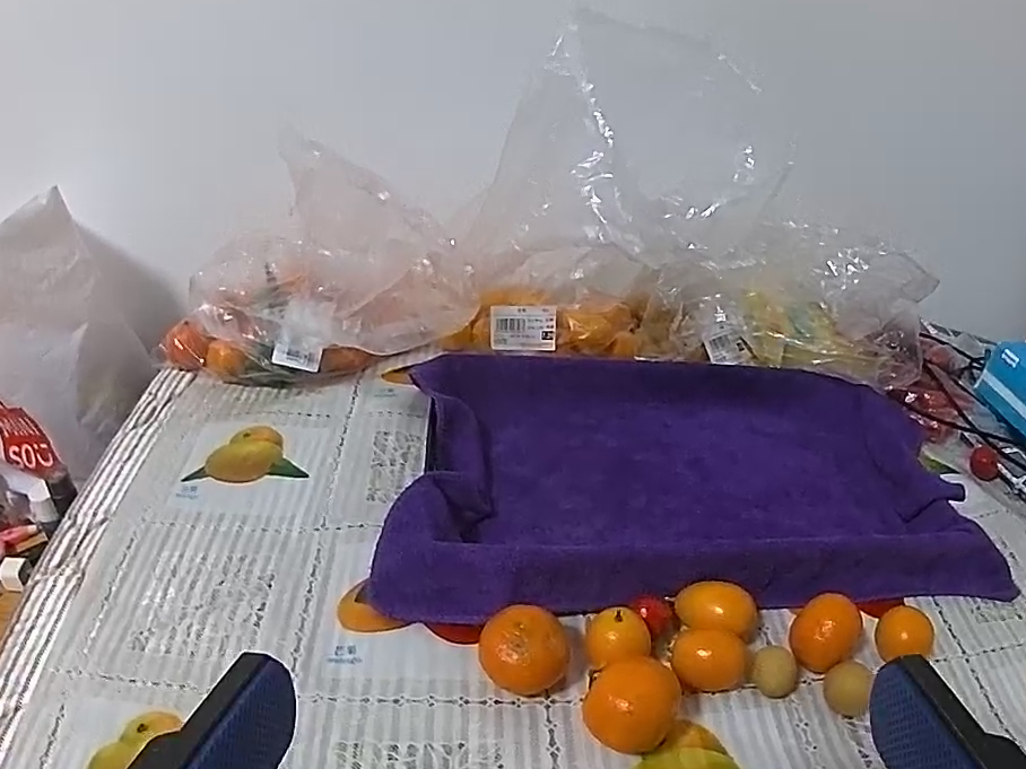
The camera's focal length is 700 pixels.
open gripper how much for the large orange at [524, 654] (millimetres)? about 41 millimetres
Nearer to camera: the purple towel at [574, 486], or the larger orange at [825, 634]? the larger orange
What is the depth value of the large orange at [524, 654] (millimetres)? about 303 millimetres
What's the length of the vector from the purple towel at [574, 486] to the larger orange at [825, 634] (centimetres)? about 18.7 centimetres
